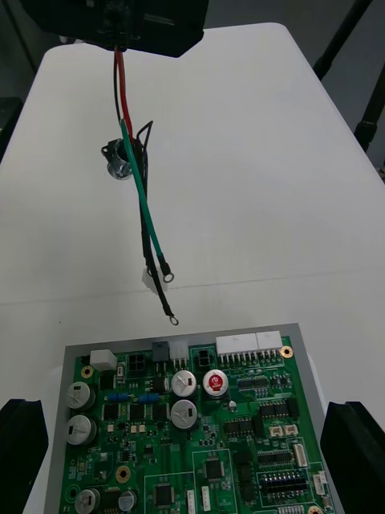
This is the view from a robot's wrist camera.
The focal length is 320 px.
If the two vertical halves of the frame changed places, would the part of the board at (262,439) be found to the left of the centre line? Yes.
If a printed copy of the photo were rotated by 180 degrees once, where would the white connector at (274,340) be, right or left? Left.
